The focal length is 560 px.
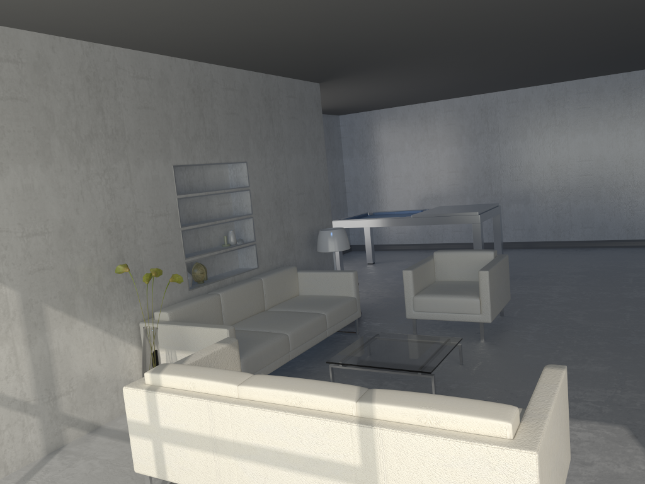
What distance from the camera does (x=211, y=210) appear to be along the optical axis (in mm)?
4973

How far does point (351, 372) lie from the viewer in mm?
4213

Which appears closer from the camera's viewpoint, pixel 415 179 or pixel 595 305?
pixel 595 305

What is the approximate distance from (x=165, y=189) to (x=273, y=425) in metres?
2.48

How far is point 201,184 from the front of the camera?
4875 mm

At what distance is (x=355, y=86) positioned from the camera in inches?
267

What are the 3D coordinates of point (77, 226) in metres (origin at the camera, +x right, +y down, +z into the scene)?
(-1.56, -0.10, 3.55)

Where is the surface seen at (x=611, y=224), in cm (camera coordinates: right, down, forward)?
(428, -27, 826)

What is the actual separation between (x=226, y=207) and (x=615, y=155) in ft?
19.7

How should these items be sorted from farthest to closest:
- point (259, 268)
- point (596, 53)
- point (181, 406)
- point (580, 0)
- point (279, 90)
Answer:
point (596, 53) > point (279, 90) > point (259, 268) > point (580, 0) > point (181, 406)

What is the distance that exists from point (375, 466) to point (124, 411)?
7.91 ft

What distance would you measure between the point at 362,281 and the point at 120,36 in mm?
4753

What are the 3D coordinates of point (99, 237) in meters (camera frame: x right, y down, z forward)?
(-1.47, -0.03, 3.70)

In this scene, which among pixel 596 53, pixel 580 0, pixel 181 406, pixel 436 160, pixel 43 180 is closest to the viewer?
pixel 181 406

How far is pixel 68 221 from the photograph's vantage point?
350 centimetres

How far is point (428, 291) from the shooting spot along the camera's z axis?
4.95 metres

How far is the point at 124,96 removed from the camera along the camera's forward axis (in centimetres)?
389

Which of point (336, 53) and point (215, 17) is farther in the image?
point (336, 53)

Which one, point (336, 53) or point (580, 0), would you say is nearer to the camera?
point (580, 0)

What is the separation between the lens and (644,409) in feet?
10.5

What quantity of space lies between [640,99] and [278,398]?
770 cm

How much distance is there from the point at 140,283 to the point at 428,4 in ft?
8.87

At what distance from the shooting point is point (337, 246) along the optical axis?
560cm
